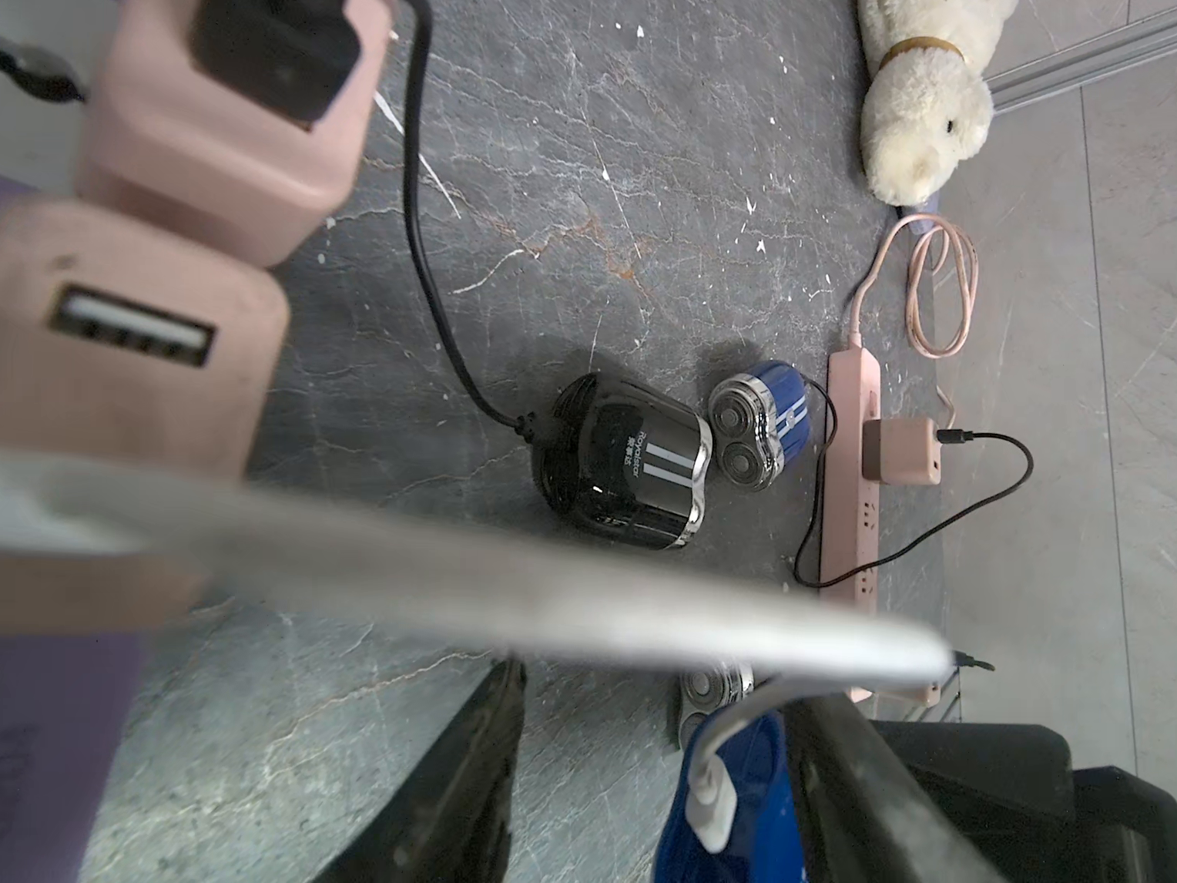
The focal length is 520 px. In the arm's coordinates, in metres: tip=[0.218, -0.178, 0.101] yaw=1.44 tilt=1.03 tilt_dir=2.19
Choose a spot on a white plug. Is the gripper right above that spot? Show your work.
White plug: pixel (709, 808)
Where the gripper would land: (419, 618)
Offset right in the image ≈ 0.010 m
Offset up in the image ≈ -0.021 m
Image right, in the arm's axes = (cos(yaw), sin(yaw)) = (cos(1.44), sin(1.44)) = (0.130, 0.991)
Image up, in the arm's axes = (-sin(yaw), cos(yaw)) = (-0.991, 0.130)
Move = offset right × image right + offset up × image up = 0.010 × (0.130, 0.991) + (-0.021) × (-0.991, 0.130) = (0.022, 0.007) m
Goal = tip + move = (0.218, -0.178) + (0.022, 0.007) = (0.240, -0.171) m
Length of the move = √(0.022² + 0.007²) = 0.023 m
Lined up (within 0.02 m)? 0.023 ≥ 0.02, so no
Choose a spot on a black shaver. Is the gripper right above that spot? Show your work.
Black shaver: pixel (622, 463)
Where the gripper would land: (419, 618)
Offset right in the image ≈ 0.050 m
Offset up in the image ≈ 0.043 m
Image right, in the arm's axes = (cos(yaw), sin(yaw)) = (cos(1.44), sin(1.44)) = (0.130, 0.991)
Image up, in the arm's axes = (-sin(yaw), cos(yaw)) = (-0.991, 0.130)
Move = offset right × image right + offset up × image up = 0.050 × (0.130, 0.991) + 0.043 × (-0.991, 0.130) = (-0.036, 0.055) m
Goal = tip + move = (0.218, -0.178) + (-0.036, 0.055) = (0.182, -0.123) m
Length of the move = √((-0.036)² + 0.055²) = 0.066 m
Lined up (within 0.02 m)? 0.066 ≥ 0.02, so no
